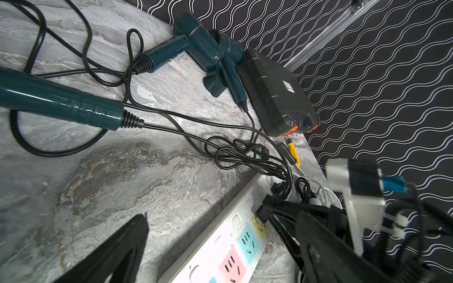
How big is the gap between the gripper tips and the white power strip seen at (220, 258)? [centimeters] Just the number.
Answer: 13
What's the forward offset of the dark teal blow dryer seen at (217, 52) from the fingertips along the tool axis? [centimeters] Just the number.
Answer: 35
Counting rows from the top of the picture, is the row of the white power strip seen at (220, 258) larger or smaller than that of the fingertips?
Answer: larger
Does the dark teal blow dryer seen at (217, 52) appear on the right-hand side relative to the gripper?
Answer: no
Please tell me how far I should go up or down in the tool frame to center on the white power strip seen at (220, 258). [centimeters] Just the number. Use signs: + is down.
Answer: 13
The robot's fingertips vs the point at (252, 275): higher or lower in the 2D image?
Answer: higher
